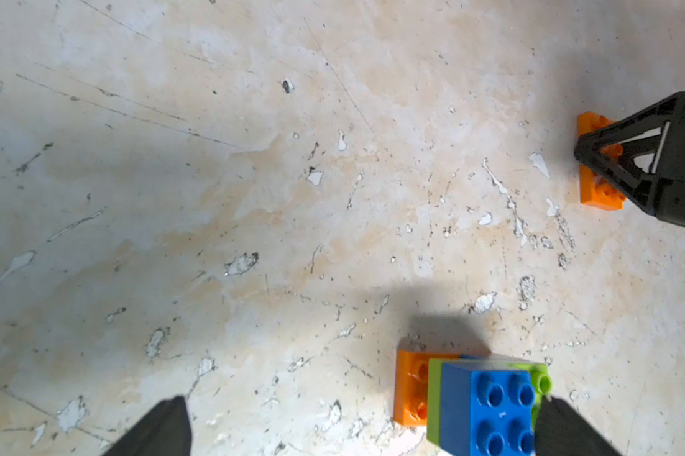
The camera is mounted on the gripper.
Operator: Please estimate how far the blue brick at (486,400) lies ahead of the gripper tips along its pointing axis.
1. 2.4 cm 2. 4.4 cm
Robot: 2
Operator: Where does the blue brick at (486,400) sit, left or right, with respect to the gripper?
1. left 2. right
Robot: 2
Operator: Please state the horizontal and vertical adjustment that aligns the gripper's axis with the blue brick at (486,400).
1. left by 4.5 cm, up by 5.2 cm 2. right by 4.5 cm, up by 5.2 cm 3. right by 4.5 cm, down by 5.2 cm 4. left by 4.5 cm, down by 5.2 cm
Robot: 3
